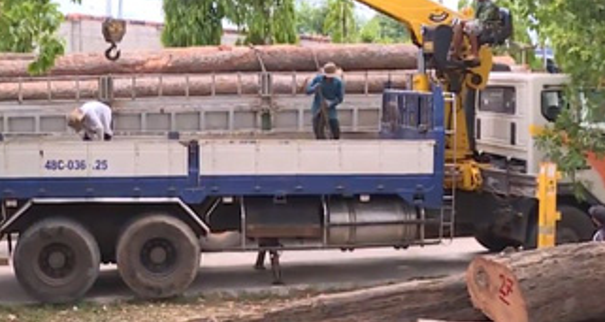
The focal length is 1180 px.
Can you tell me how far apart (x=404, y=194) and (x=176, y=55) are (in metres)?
5.42

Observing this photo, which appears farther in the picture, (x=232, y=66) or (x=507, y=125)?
(x=232, y=66)

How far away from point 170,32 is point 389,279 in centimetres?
958

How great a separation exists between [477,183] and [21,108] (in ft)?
20.4

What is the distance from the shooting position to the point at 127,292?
12.7 metres

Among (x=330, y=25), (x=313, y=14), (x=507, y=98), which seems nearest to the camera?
(x=507, y=98)

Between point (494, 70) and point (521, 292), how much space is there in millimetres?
10448

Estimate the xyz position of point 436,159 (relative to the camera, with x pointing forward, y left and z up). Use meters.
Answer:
(12.77, -1.46, 0.02)

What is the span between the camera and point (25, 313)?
11.4m

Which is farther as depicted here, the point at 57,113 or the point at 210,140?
the point at 57,113

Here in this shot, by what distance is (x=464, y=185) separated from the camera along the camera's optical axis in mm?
13318

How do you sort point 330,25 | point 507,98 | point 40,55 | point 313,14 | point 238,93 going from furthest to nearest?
point 313,14 > point 330,25 > point 238,93 > point 507,98 > point 40,55

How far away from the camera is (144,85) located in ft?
51.9

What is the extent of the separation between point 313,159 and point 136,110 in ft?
12.8

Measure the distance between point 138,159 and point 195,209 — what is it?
0.84 metres

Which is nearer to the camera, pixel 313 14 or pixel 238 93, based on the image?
pixel 238 93

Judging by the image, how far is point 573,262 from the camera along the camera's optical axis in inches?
195

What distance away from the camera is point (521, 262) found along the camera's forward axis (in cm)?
493

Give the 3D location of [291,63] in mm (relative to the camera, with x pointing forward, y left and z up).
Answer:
(17035, 159, 1412)

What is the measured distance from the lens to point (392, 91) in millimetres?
14274

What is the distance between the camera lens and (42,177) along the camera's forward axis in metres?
12.0

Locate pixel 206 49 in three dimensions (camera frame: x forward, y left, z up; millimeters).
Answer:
(17283, 1394, 1618)

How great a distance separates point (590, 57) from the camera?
11637mm
